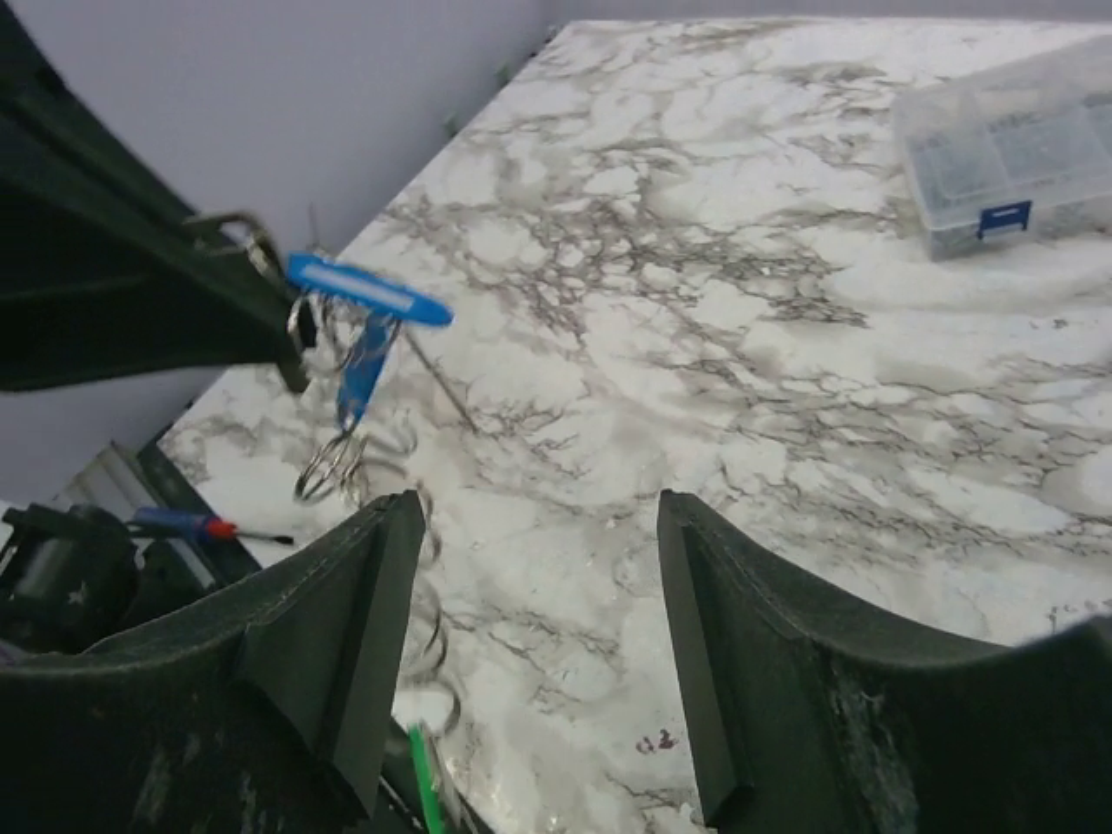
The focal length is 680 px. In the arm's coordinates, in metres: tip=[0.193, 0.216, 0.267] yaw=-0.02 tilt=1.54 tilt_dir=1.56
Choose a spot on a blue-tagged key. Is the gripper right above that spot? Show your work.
Blue-tagged key: at (315, 273)
Where the gripper would land: (742, 755)
Error right in the picture ≈ -0.047 m
Error up in the picture ≈ 0.061 m
Picture right, in the arm's axes = (cos(yaw), sin(yaw)) = (cos(-0.02), sin(-0.02)) = (1.000, -0.020)
Picture up, in the arm's axes = (-sin(yaw), cos(yaw)) = (0.020, 1.000)
Move = error right × picture right + error up × picture up = -0.047 × (1.000, -0.020) + 0.061 × (0.020, 1.000) = (-0.046, 0.062) m
Target = tip + move = (0.193, 0.216) + (-0.046, 0.062) = (0.147, 0.278) m
Distance to move = √((-0.046)² + 0.062²) = 0.077 m
Lined up (within 0.02 m)? 0.077 ≥ 0.02, so no
